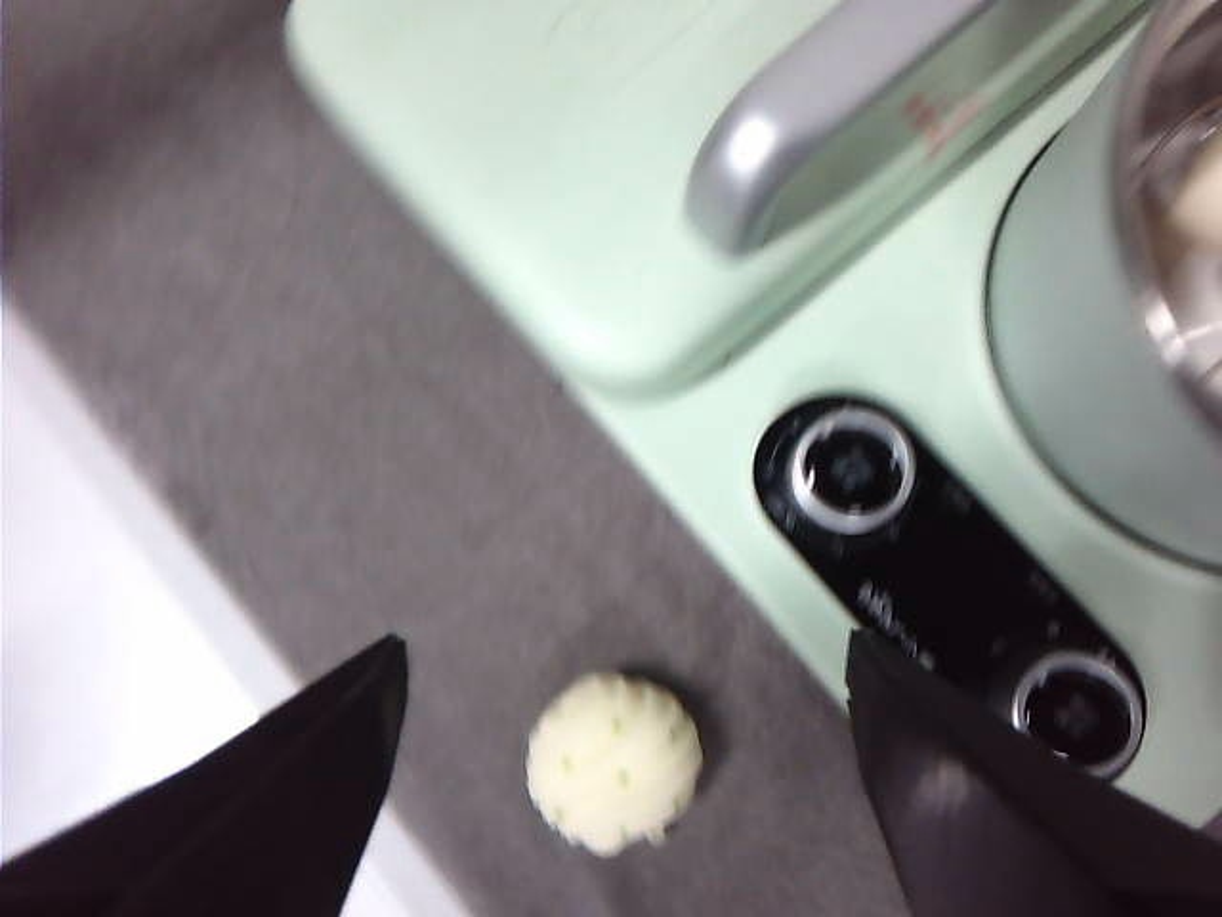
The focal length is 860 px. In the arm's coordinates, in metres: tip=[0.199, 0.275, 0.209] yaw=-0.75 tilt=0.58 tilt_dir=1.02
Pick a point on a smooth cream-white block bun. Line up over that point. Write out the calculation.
Smooth cream-white block bun: pixel (613, 753)
Going straight down, the gripper lands at: (691, 640)
Error right in the image ≈ -0.023 m
Error up in the image ≈ -0.034 m
Image right, in the arm's axes = (cos(yaw), sin(yaw)) = (cos(-0.75), sin(-0.75)) = (0.732, -0.682)
Image up, in the arm's axes = (-sin(yaw), cos(yaw)) = (0.682, 0.732)
Move = error right * image right + error up * image up = -0.023 * (0.732, -0.682) + (-0.034) * (0.682, 0.732) = (-0.040, -0.009) m
Target = tip + move = (0.199, 0.275) + (-0.040, -0.009) = (0.159, 0.266) m
Length of the move = sqrt((-0.040)^2 + (-0.009)^2) = 0.041 m
Lined up before the move (within 0.02 m)? 0.041 >= 0.02, so no
